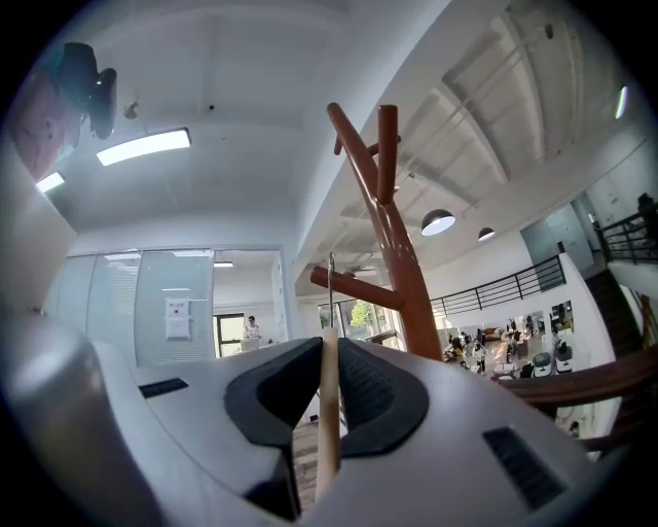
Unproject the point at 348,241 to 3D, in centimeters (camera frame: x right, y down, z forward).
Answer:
(52.3, -63.8, 464.4)

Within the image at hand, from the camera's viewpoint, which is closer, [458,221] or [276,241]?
[276,241]

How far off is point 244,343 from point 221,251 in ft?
8.549

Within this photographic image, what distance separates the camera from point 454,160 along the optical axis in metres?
2.516

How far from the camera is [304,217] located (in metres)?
1.824

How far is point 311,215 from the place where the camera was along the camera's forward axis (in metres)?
1.556

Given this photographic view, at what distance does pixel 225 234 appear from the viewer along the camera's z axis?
80.59 inches

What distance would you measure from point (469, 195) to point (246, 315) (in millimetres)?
7532

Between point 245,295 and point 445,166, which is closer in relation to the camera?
point 445,166

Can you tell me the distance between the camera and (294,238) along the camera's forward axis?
7.968 feet

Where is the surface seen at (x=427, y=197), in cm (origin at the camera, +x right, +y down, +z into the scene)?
(254.8, -172.8, 354.6)

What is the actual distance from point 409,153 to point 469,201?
9.389 feet

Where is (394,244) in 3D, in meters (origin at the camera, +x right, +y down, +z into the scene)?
(0.064, -0.018, 0.148)

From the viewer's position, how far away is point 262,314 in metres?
4.277

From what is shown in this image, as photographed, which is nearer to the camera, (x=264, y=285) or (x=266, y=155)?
(x=266, y=155)

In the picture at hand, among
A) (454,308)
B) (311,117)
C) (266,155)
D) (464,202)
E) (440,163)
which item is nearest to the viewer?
(311,117)

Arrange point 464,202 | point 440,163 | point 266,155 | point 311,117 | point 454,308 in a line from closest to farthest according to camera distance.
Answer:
point 311,117, point 266,155, point 440,163, point 464,202, point 454,308

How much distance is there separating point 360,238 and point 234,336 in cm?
488.0

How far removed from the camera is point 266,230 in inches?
91.10

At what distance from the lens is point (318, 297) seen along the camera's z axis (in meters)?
5.440

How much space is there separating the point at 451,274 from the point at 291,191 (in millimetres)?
5851

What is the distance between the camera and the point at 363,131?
0.716m

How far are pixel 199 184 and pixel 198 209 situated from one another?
57.9 centimetres
